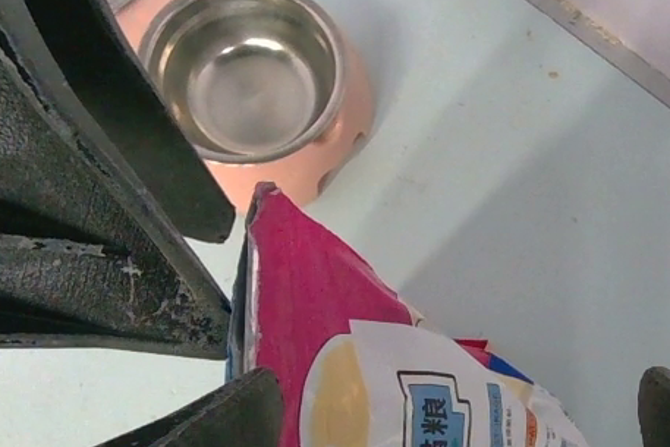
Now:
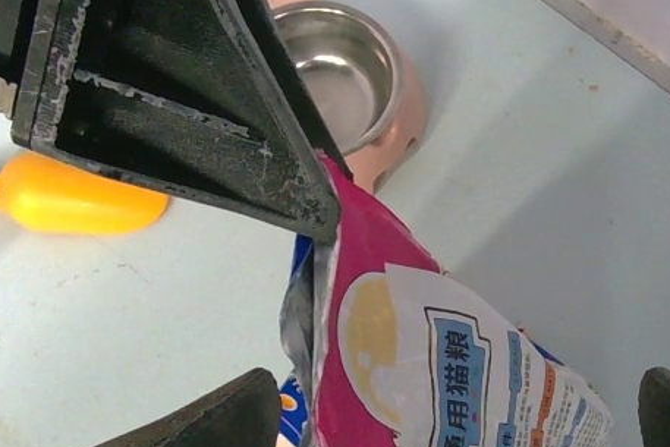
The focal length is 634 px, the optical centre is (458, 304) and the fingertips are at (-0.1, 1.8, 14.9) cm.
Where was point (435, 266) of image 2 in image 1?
[406, 315]
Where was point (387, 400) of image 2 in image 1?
out of view
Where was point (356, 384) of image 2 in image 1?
out of view
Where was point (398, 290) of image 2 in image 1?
[366, 355]
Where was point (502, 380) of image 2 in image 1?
[482, 446]
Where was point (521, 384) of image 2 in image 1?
[502, 445]
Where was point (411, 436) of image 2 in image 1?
out of view
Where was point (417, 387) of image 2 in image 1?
out of view
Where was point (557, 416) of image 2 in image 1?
out of view
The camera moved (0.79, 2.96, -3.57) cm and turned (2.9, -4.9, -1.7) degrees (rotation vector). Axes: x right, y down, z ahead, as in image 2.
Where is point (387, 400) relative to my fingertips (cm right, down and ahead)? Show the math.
Match in image 1: out of view, so can't triangulate
Depth by eye ≈ 19.8 cm
Right of the camera = (x − centre x) × depth / focal length = (387 − 458) × 19.8 / 634 = -2.2 cm
Down from the camera = (y − centre y) × depth / focal length = (400 − 304) × 19.8 / 634 = 3.0 cm
Offset = (right, down, depth) − fingertips = (-2.2, 3.0, 19.8) − (-0.1, 1.8, 14.9) = (-2.1, 1.2, 4.9) cm
Would the fingertips close on that exact spot? no
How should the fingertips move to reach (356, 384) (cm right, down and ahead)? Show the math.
Match in image 1: out of view, so can't triangulate
Depth by eye ≈ 19.1 cm
Right of the camera = (x − centre x) × depth / focal length = (356 − 458) × 19.1 / 634 = -3.1 cm
Down from the camera = (y − centre y) × depth / focal length = (384 − 304) × 19.1 / 634 = 2.4 cm
Offset = (right, down, depth) − fingertips = (-3.1, 2.4, 19.1) − (-0.1, 1.8, 14.9) = (-3.0, 0.6, 4.2) cm
Would the fingertips close on that exact spot? no
